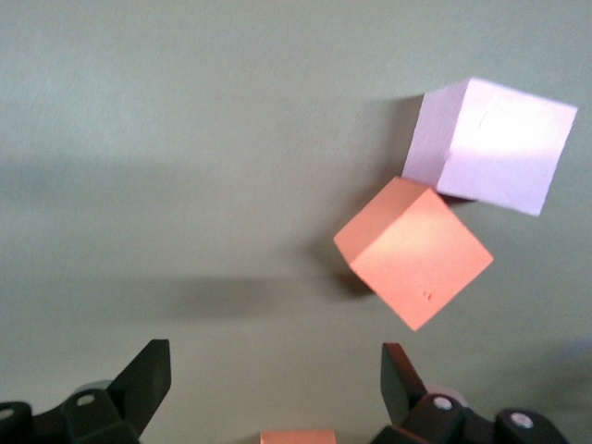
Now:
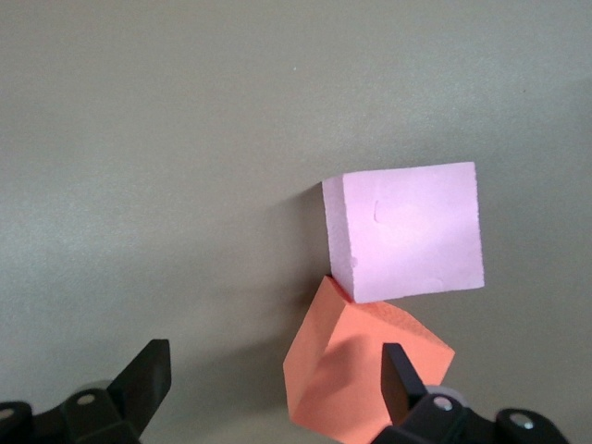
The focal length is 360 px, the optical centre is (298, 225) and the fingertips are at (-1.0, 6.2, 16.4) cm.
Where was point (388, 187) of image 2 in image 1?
[502, 103]
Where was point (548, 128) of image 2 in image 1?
out of view
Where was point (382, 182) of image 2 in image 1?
[498, 97]
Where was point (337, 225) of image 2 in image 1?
[434, 129]
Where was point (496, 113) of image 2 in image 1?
out of view
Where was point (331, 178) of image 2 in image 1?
[442, 89]
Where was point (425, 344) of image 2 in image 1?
[473, 245]
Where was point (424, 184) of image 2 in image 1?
[530, 111]
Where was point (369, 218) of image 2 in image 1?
[475, 124]
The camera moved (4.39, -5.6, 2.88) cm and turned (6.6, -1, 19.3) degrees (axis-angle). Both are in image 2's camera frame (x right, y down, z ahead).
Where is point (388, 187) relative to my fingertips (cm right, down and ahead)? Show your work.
Match in image 1: (502, 103)
Lens distortion: small
Without the rotation = (502, 103) rotated by (-6.6, 1, -19.3) degrees = (458, 87)
Parallax in y = 87 - 187 = -100 px
Pixels from centre = 87 - 225 = -138 px
Depth = (focal length × move down - pixels from centre × move ahead) / parallax = (360 × (-5.6) - (-138) × 2.88) / (-100) = (-2016 - (-397.44)) / (-100) = -1618.56 / (-100) = 16.2 cm
Right of the camera = (x - centre x) × depth / focal length = (388 - 298) × 16.2 / 360 = 4.0 cm
Down from the camera = (y - centre y) × depth / focal length = (187 - 225) × 16.2 / 360 = -1.7 cm
From the fingertips = (right, down, depth) - fingertips = (4.0, -1.7, 16.2) - (-1.0, 6.2, 16.4) = (5.0, -7.9, -0.2) cm
Between the fingers? no
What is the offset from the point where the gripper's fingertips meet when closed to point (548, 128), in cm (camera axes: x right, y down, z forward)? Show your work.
Match in image 1: out of view, so can't triangulate
Depth ≈ 22.8 cm
Right of the camera ≈ 16.0 cm
Down from the camera ≈ -6.3 cm
From the fingertips = (right, down, depth) - fingertips = (16.0, -6.3, 22.8) - (-1.0, 6.2, 16.4) = (17.0, -12.5, 6.4) cm
Between the fingers? no
